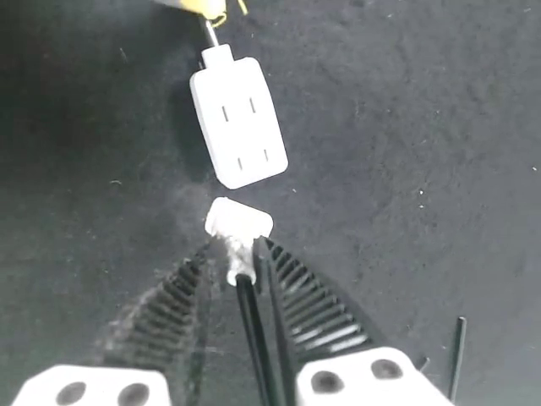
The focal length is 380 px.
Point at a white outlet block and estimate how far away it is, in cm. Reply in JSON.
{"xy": [237, 127], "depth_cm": 15.3}
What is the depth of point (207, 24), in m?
0.157
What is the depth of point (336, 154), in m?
0.193
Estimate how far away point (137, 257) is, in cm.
17.4
